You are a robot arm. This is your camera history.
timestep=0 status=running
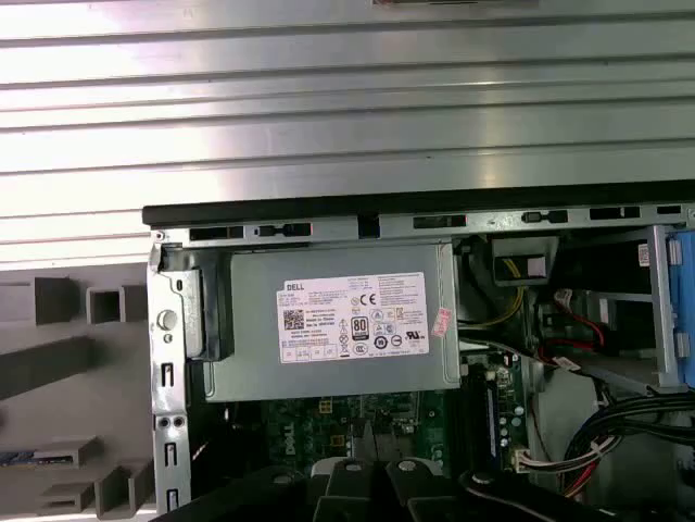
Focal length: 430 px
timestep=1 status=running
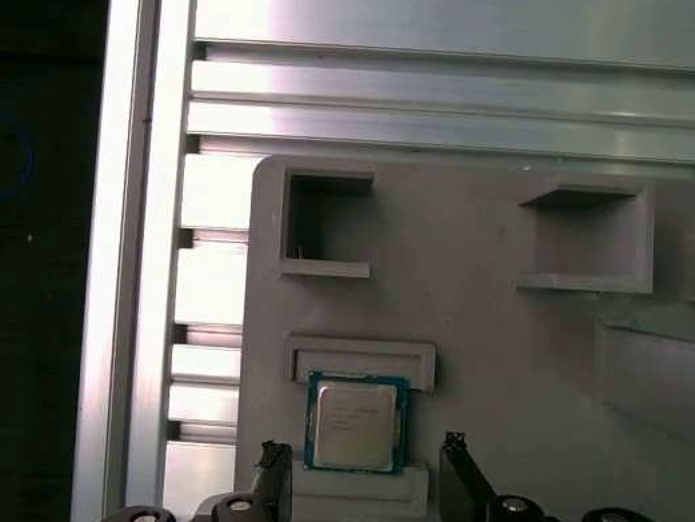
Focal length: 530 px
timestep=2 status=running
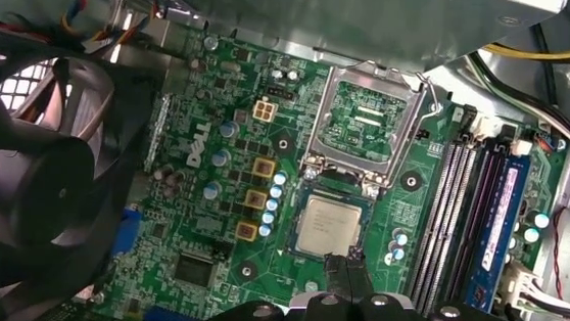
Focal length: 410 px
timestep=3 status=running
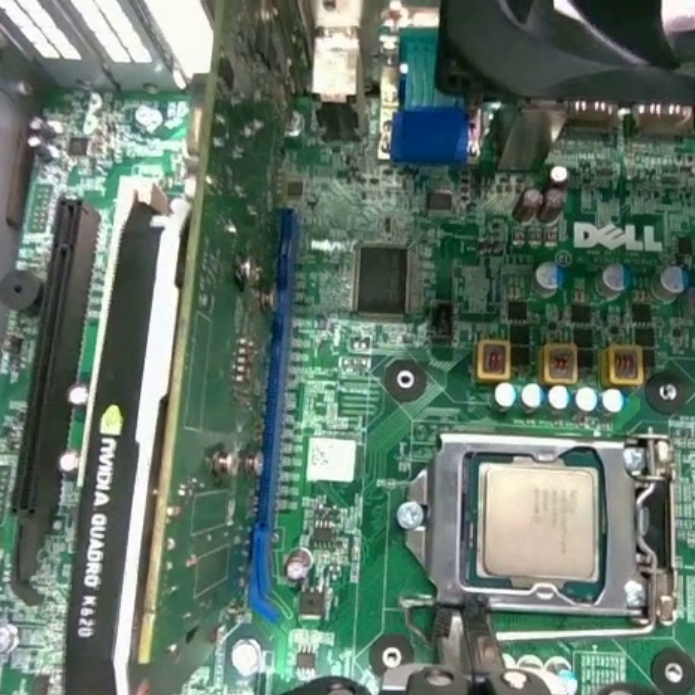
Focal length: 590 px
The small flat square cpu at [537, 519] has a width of 0.03 m.
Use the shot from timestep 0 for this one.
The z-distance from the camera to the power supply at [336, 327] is 0.22 m.
